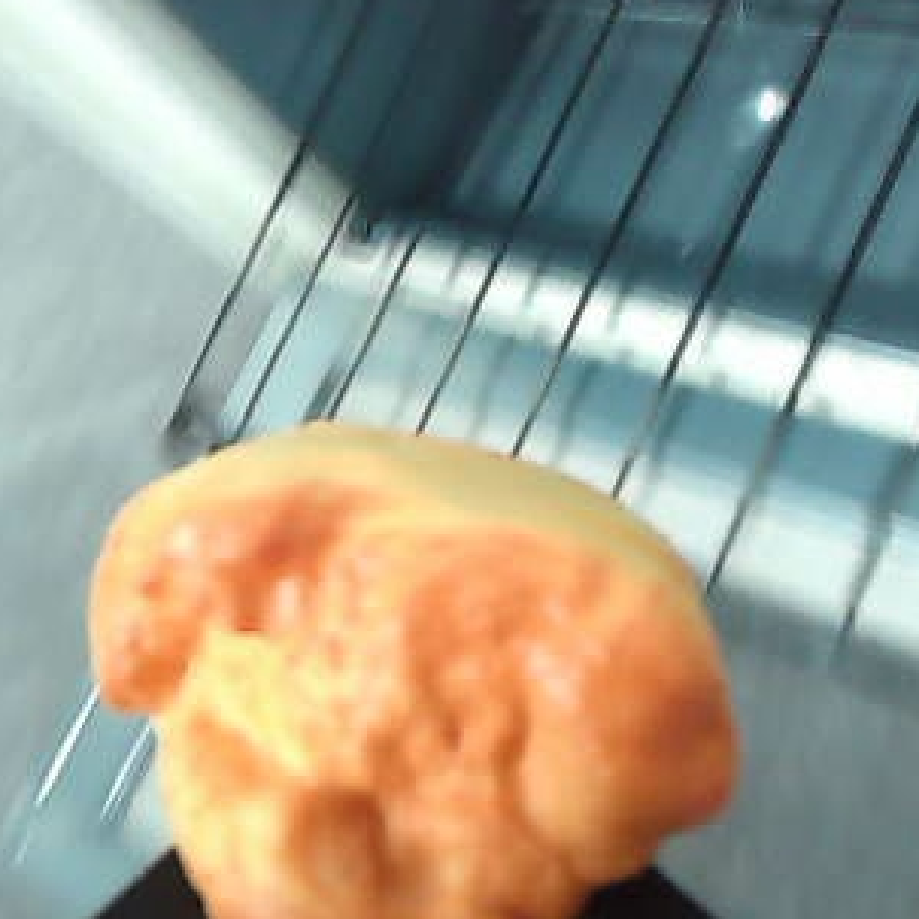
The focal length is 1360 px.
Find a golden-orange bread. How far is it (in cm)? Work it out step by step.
Location: (423, 668)
Edges: (189, 876), (712, 633)
Size in pixels = √((712 − 189)² + (876 − 633)²) = 577 px
Real size ≈ 3.9 cm
Distance = focal length × real size / size in pixels = 1360 × 3.9 / 577 = 9.2 cm
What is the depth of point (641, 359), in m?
0.335
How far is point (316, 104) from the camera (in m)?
0.321
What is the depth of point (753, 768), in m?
0.291
